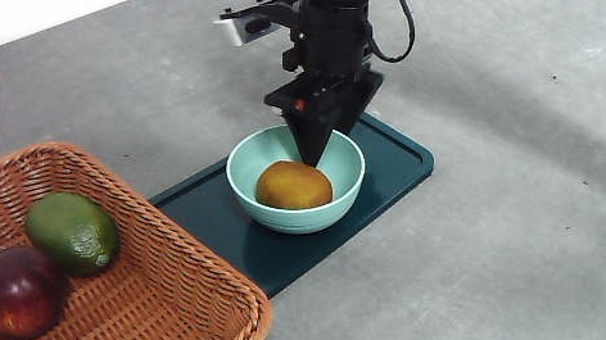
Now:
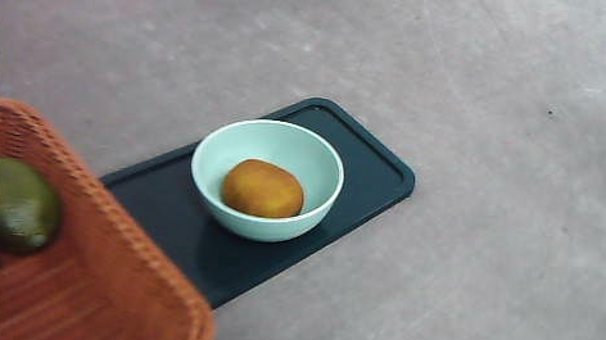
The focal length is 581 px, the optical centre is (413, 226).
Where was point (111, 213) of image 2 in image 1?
[162, 225]
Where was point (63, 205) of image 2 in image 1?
[120, 226]
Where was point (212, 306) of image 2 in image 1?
[266, 296]
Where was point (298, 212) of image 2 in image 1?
[329, 201]
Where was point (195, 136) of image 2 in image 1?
[226, 151]
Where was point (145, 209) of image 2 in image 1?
[192, 222]
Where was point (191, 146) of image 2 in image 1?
[225, 160]
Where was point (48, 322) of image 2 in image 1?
[123, 330]
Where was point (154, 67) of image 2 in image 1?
[178, 96]
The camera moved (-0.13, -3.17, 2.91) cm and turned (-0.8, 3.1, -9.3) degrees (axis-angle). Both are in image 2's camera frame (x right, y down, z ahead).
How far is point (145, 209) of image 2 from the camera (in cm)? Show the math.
In image 1: (192, 222)
Lens distortion: small
Corrected for the turn = (192, 222) rotated by (0.8, -3.1, 9.3) degrees = (160, 175)
Shift in y = 175 - 209 = -34 px
Pixels from centre = 175 - 226 = -51 px
Depth = (focal length · move down - pixels from centre · move ahead) / shift = (581 · (-3.17) - (-51) · 2.91) / (-34) = (-1841.77 - (-148.41)) / (-34) = -1693.36 / (-34) = 49.8 cm
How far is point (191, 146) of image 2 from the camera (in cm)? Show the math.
In image 1: (225, 160)
Lens distortion: small
Corrected for the turn = (225, 160) rotated by (0.8, -3.1, 9.3) degrees = (204, 118)
Shift in y = 118 - 146 = -28 px
Pixels from centre = 118 - 226 = -108 px
Depth = (focal length · move down - pixels from centre · move ahead) / shift = (581 · (-3.17) - (-108) · 2.91) / (-28) = (-1841.77 - (-314.28)) / (-28) = -1527.49 / (-28) = 54.6 cm
